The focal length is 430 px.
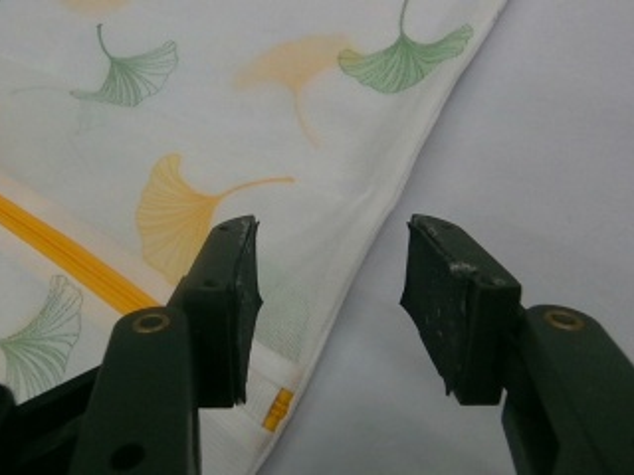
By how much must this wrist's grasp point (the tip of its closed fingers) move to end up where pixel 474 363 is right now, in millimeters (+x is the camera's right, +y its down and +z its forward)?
(21, 16, -37)

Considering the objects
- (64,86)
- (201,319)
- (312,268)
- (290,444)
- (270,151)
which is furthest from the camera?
(64,86)

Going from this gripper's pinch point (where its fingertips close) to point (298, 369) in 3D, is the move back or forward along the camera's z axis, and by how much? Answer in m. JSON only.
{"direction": "forward", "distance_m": 0.029}

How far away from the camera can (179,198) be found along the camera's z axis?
0.573 feet

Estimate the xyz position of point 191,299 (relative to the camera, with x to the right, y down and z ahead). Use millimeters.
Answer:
(-21, 11, 72)

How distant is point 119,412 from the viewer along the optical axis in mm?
53

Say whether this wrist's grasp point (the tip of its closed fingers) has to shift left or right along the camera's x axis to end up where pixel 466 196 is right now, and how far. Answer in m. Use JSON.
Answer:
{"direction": "right", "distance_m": 0.046}

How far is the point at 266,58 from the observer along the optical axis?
0.644ft

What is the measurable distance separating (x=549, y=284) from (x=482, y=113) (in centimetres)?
6.9

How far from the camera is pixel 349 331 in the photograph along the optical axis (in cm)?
14.3

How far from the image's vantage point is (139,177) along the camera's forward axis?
0.183m

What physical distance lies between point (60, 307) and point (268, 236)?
87 mm

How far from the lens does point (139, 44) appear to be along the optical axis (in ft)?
0.707

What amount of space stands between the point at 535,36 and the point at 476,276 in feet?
0.477

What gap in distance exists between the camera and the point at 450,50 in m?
0.179

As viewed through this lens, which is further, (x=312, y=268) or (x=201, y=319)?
(x=312, y=268)

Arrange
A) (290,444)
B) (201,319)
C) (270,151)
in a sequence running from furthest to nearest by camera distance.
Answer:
(270,151) > (290,444) > (201,319)

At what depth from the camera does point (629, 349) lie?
126 millimetres

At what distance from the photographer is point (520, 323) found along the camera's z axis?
0.072 metres

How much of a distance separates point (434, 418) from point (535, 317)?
71 millimetres

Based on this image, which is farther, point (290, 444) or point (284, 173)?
point (284, 173)

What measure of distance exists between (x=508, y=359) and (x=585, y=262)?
0.278 ft

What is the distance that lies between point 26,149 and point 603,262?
243 millimetres

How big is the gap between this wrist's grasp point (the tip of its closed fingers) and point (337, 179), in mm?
61

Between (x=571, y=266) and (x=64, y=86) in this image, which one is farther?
(x=64, y=86)

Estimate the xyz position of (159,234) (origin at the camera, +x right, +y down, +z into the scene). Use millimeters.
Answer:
(-63, -1, 170)

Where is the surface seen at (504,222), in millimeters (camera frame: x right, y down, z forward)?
(64, -5, 148)
